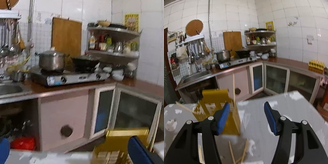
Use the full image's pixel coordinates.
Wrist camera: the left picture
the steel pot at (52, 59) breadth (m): 0.2
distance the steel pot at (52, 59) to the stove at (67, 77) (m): 0.2
